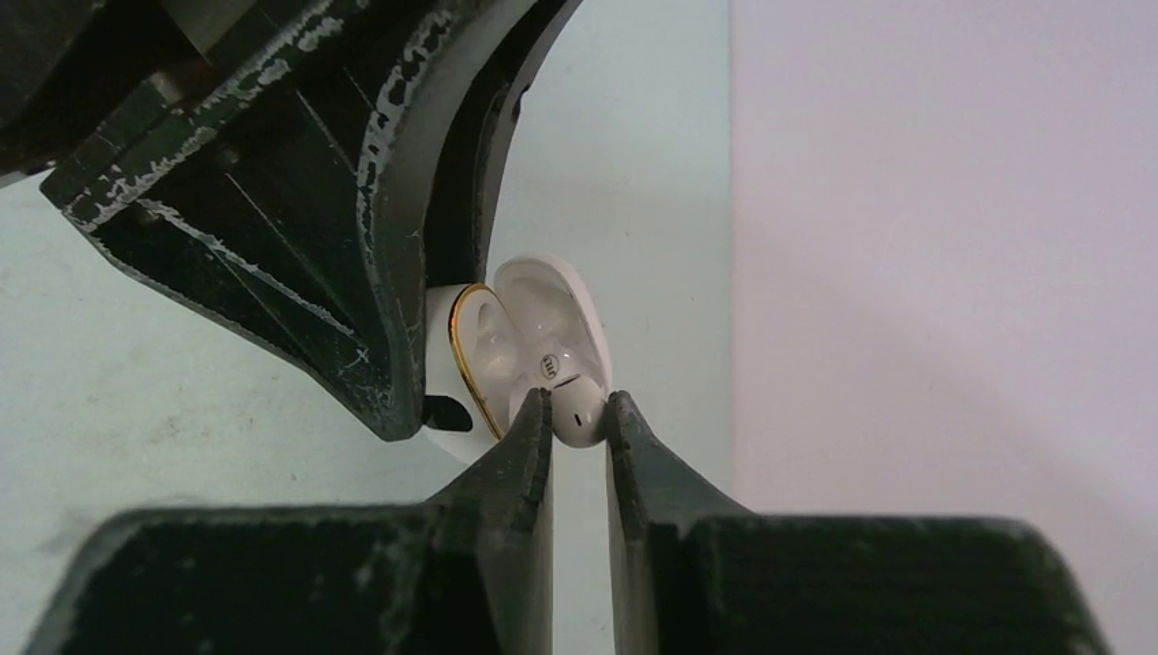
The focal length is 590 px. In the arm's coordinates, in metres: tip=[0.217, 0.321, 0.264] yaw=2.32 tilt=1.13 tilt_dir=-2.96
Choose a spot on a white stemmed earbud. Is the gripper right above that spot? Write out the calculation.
White stemmed earbud: at (576, 395)
Spot straight below the gripper: (237, 359)
Offset right in the picture ≈ -0.008 m, ignoring height (the point only appears right of the landing spot because of the viewpoint)
Offset up in the picture ≈ 0.002 m
Picture right, in the arm's axes = (cos(yaw), sin(yaw)) = (cos(2.32), sin(2.32)) = (-0.681, 0.732)
Picture up, in the arm's axes = (-sin(yaw), cos(yaw)) = (-0.732, -0.681)
Move = offset right × picture right + offset up × picture up = -0.008 × (-0.681, 0.732) + 0.002 × (-0.732, -0.681) = (0.004, -0.007) m
Goal = tip + move = (0.217, 0.321) + (0.004, -0.007) = (0.221, 0.314) m
Distance to move = √(0.004² + (-0.007)²) = 0.008 m
Lined up (within 0.02 m)? 0.008 < 0.02, so yes
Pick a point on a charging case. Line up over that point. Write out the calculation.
Charging case: at (516, 337)
Spot straight below the gripper: (237, 359)
Offset right in the picture ≈ -0.010 m, ignoring height (the point only appears right of the landing spot because of the viewpoint)
Offset up in the picture ≈ 0.015 m
Picture right, in the arm's axes = (cos(yaw), sin(yaw)) = (cos(2.32), sin(2.32)) = (-0.681, 0.732)
Picture up, in the arm's axes = (-sin(yaw), cos(yaw)) = (-0.732, -0.681)
Move = offset right × picture right + offset up × picture up = -0.010 × (-0.681, 0.732) + 0.015 × (-0.732, -0.681) = (-0.004, -0.018) m
Goal = tip + move = (0.217, 0.321) + (-0.004, -0.018) = (0.213, 0.303) m
Distance to move = √((-0.004)² + (-0.018)²) = 0.018 m
Lined up before moving (within 0.02 m)? 0.018 < 0.02, so yes
